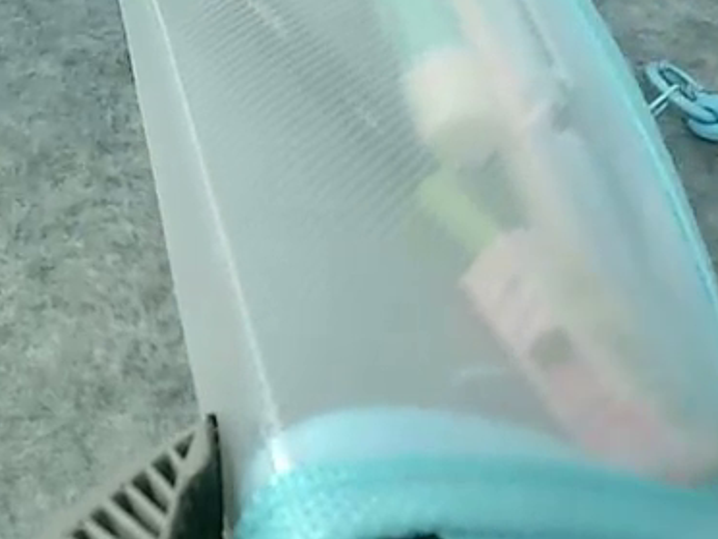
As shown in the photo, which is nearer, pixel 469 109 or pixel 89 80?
pixel 469 109

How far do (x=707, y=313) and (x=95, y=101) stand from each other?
6.20 inches

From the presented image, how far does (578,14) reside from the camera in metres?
0.221

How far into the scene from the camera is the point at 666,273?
186 mm

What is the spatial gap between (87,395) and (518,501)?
109 millimetres

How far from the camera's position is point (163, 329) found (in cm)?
19.8

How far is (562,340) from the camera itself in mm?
159

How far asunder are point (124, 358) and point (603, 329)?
10.4 centimetres

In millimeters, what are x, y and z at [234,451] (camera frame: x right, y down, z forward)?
(-19, 27, 128)

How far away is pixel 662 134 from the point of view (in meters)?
0.222

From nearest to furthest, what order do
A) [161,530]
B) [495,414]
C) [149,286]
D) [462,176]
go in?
[161,530] < [495,414] < [462,176] < [149,286]

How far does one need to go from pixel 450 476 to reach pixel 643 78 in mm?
148

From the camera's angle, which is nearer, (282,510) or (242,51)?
(282,510)

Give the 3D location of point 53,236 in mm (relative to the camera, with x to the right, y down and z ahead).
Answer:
(-74, -8, 210)

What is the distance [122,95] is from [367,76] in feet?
0.270

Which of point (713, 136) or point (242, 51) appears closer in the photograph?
point (242, 51)

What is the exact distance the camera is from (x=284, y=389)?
0.415 ft

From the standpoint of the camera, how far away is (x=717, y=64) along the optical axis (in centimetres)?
23.2

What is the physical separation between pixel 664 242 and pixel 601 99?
0.039 metres

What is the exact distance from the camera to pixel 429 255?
0.156 meters

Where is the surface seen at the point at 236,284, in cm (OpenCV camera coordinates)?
(-2.0, 0.2, 14.0)

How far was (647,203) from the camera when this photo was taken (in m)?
0.195

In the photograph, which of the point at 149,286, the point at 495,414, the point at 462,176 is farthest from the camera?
the point at 149,286
